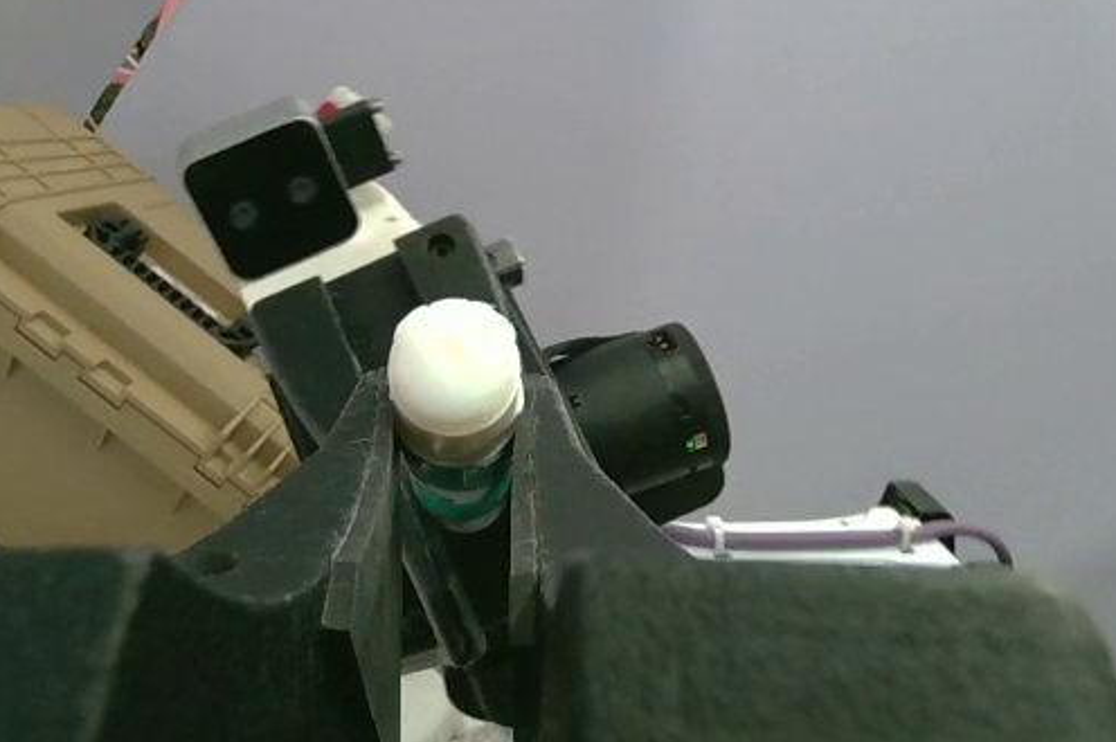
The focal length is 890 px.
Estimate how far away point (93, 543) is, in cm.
59.1
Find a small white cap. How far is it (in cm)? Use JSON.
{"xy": [457, 374], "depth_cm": 12.0}
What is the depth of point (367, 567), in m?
0.077
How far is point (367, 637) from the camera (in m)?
0.077
